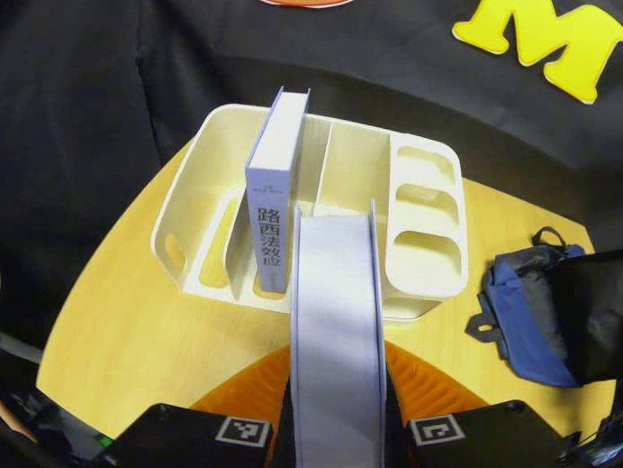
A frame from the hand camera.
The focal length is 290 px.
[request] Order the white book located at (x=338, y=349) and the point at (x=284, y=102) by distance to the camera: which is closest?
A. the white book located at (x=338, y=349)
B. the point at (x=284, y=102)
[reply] A
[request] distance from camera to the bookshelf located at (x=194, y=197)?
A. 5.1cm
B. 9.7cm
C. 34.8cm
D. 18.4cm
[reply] C
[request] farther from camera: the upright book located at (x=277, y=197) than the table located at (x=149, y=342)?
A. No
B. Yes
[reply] A
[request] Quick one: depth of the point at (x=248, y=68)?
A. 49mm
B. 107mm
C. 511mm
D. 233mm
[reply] C
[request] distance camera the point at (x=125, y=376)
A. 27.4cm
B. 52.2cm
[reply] A
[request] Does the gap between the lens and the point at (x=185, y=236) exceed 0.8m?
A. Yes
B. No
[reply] B
